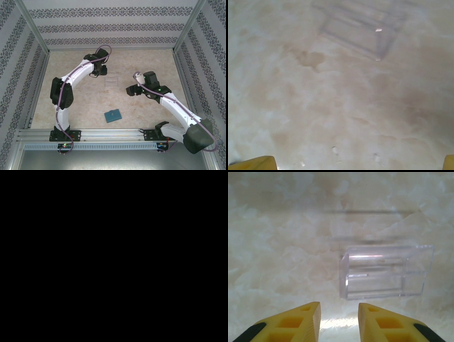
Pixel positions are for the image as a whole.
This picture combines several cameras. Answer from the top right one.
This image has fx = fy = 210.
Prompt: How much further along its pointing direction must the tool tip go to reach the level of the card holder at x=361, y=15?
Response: Approximately 23.9 cm.

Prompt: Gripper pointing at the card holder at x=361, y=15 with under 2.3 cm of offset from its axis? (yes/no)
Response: No

